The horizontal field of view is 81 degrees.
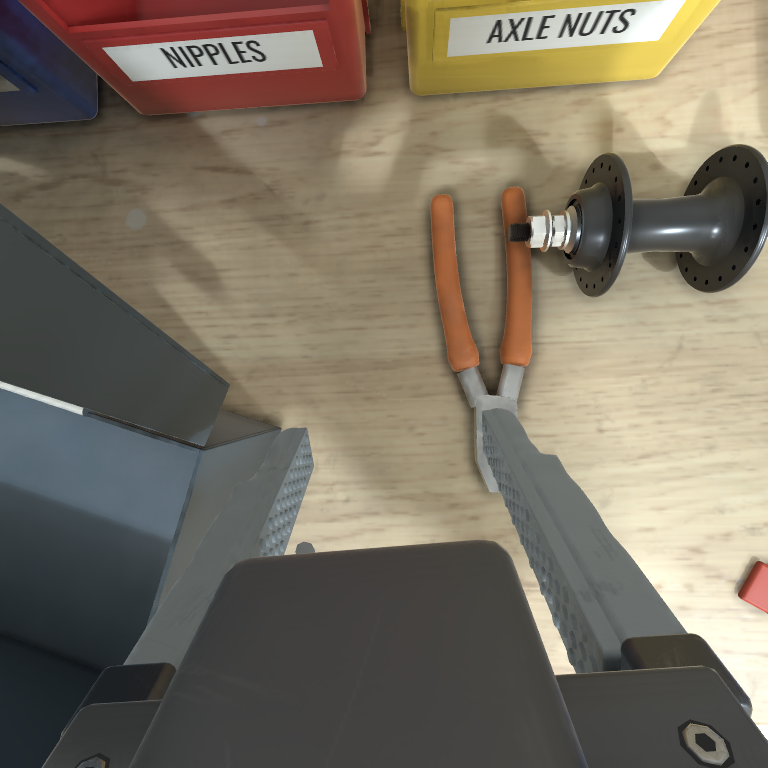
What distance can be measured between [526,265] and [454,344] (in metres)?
0.060

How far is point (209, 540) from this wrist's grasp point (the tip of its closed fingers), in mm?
79

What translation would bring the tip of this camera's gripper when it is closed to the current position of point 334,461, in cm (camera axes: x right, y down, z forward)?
(-3.4, 2.6, 10.2)

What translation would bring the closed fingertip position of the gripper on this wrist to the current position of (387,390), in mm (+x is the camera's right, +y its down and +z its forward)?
(-2, -17, 100)

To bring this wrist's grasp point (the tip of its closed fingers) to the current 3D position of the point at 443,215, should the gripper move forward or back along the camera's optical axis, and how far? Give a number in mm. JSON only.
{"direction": "forward", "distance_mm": 86}

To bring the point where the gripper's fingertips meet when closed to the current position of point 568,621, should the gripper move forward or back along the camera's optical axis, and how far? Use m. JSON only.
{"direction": "back", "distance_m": 0.085}

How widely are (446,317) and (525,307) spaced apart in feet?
0.144

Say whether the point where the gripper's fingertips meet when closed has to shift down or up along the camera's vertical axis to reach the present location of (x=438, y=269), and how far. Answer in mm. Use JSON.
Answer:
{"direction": "up", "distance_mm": 86}

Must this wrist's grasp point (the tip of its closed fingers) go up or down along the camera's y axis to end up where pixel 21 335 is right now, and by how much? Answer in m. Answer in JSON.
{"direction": "up", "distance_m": 0.029}

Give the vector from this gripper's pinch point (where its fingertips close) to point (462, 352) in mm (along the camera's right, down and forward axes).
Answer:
(40, -38, 82)

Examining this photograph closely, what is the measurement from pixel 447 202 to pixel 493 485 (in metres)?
0.162

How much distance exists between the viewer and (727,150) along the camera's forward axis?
8.32 inches

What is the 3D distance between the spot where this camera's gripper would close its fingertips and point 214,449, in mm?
75

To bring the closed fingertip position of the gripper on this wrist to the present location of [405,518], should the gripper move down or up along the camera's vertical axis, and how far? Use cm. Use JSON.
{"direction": "down", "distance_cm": 6.0}

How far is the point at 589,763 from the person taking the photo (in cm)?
4.6

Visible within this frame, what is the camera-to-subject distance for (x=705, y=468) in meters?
0.254

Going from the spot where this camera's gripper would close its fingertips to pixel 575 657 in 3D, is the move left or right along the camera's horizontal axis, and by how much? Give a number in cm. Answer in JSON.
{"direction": "right", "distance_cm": 3.1}

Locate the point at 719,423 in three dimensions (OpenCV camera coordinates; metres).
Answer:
(0.191, 0.023, 0.254)

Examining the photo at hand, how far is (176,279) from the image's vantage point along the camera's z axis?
0.278m

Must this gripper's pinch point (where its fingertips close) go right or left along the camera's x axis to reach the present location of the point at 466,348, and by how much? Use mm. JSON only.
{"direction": "right", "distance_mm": 42}
